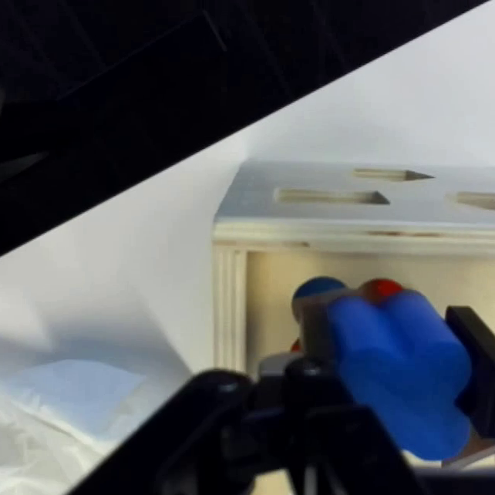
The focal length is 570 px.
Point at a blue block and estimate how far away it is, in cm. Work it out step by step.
Pixel: (414, 389)
Edge pixels: (350, 297), (465, 444)
Size in the image = √((465 − 350)² + (444 − 297)²) = 187 px
Real size ≈ 5.0 cm
Distance from the camera = focal length × real size ÷ size in the image = 570 × 5.0 ÷ 187 = 15.2 cm
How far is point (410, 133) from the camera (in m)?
0.302
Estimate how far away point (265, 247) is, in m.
0.167
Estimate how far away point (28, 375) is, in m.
0.309
